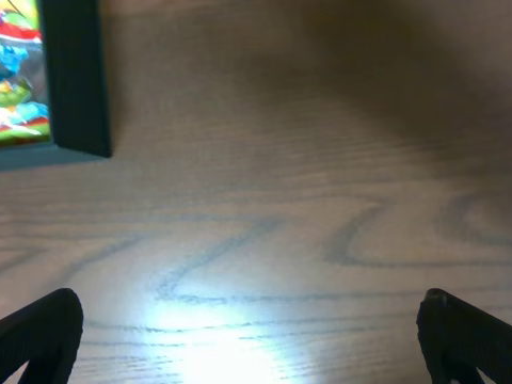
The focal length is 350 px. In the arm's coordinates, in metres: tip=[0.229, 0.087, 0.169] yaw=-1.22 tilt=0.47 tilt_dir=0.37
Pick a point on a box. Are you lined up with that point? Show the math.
Box: at (9, 52)
Where the gripper would land: (252, 244)
Error right in the image ≈ -0.151 m
Error up in the image ≈ 0.125 m
Image right, in the arm's axes = (cos(yaw), sin(yaw)) = (cos(-1.22), sin(-1.22)) = (0.344, -0.939)
Image up, in the arm's axes = (-sin(yaw), cos(yaw)) = (0.939, 0.344)
Move = error right * image right + error up * image up = -0.151 * (0.344, -0.939) + 0.125 * (0.939, 0.344) = (0.065, 0.185) m
Target = tip + move = (0.229, 0.087) + (0.065, 0.185) = (0.294, 0.272) m
Distance to move = sqrt(0.065^2 + 0.185^2) = 0.196 m
Lined up (within 0.02 m)? 0.196 >= 0.02, so no
